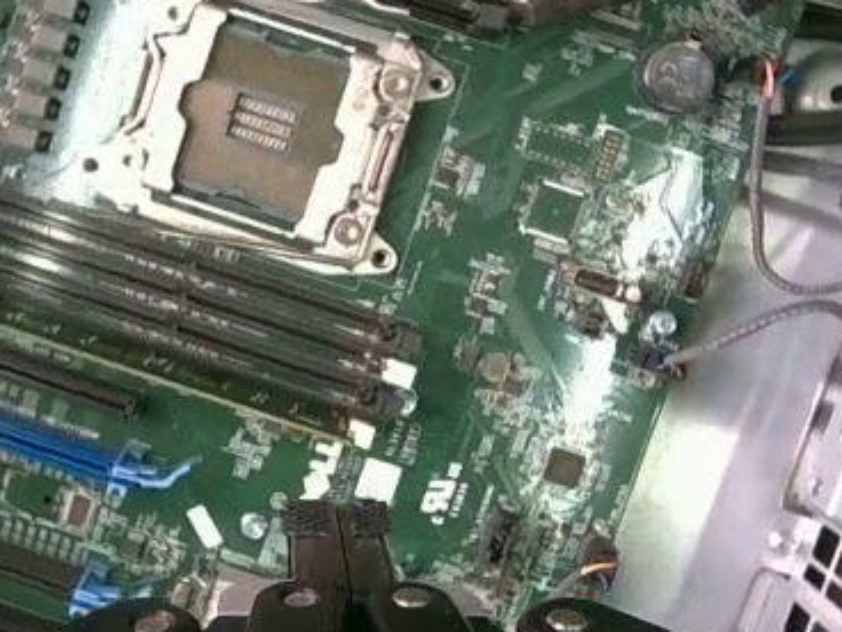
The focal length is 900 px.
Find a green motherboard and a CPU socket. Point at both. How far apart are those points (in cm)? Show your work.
Green motherboard: pixel (53, 385), depth ≈ 27.8 cm
CPU socket: pixel (261, 138), depth ≈ 27.7 cm
Offset in the image plane ≈ 10.0 cm
Depth offset = 27.8 - 27.7 = 0.1 cm
Straight-line distance = √(offset in the image plane² + depth offset²) = √(10.0² + 0.1²) = 10.0 cm
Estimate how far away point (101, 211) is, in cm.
28.2
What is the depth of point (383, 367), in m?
0.268
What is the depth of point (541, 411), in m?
0.279
